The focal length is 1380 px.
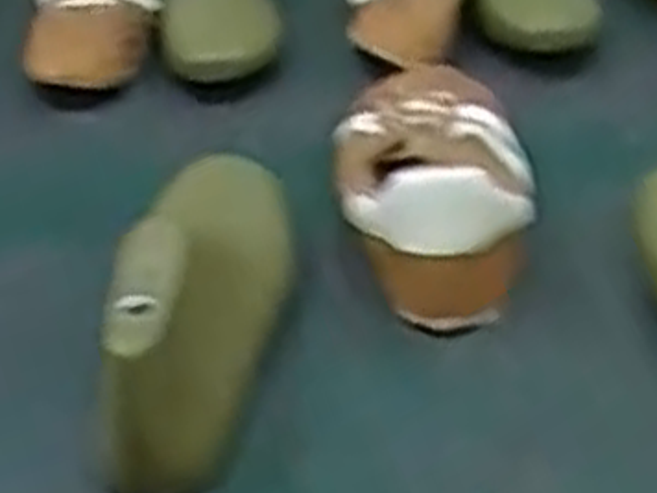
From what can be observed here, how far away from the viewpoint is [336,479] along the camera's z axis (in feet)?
2.14

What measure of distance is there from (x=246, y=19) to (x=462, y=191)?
1.034ft

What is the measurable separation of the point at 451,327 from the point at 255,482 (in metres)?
0.16

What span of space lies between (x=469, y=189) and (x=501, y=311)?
0.07 meters

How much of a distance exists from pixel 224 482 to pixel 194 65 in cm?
40.2

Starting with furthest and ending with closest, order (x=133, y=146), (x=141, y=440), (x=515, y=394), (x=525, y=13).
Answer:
(x=525, y=13)
(x=133, y=146)
(x=515, y=394)
(x=141, y=440)

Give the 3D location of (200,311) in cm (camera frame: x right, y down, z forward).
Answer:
(-5.9, 3.0, 63.5)

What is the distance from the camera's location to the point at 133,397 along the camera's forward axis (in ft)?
2.00

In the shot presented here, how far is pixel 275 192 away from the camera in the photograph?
83.4 cm

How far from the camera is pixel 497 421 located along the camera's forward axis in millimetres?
684

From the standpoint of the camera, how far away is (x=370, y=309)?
76.7 centimetres

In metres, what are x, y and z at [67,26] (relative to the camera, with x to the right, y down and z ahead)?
(-0.191, -0.161, 0.996)

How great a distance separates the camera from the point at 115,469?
616 millimetres

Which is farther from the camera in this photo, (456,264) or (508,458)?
(456,264)

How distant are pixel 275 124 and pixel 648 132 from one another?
248 millimetres

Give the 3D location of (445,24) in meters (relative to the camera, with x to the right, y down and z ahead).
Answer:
(0.087, -0.165, 1.030)

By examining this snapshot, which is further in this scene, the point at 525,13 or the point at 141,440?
the point at 525,13

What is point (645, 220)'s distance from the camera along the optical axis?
76.2cm

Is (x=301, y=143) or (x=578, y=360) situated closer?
(x=578, y=360)

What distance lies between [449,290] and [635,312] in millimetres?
96

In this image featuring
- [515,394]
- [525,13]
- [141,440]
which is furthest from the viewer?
[525,13]

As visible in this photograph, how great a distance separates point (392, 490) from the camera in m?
0.65

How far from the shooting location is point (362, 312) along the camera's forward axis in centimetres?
76.8
